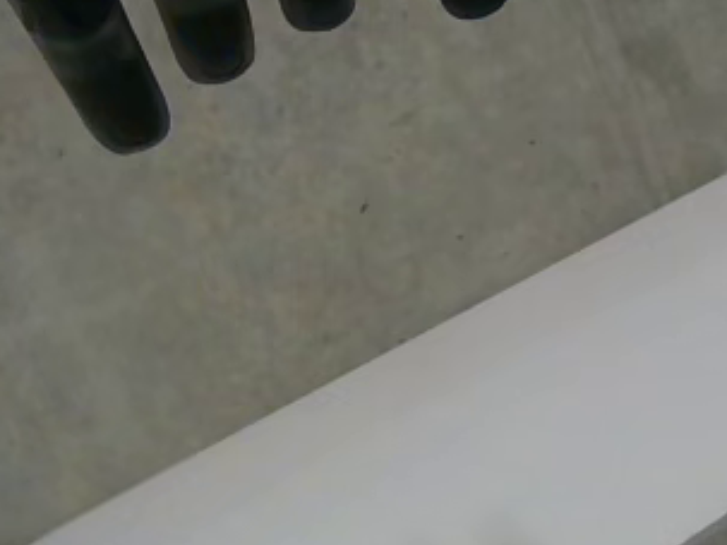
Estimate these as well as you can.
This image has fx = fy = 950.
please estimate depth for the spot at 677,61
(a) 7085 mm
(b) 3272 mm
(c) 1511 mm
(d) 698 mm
(d)
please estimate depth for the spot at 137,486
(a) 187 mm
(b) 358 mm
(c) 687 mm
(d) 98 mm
(c)
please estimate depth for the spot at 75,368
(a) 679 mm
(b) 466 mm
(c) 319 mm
(a)
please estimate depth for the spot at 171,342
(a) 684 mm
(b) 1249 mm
(a)
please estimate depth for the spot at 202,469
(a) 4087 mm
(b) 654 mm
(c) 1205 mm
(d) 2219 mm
(b)
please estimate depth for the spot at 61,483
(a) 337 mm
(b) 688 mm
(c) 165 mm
(b)
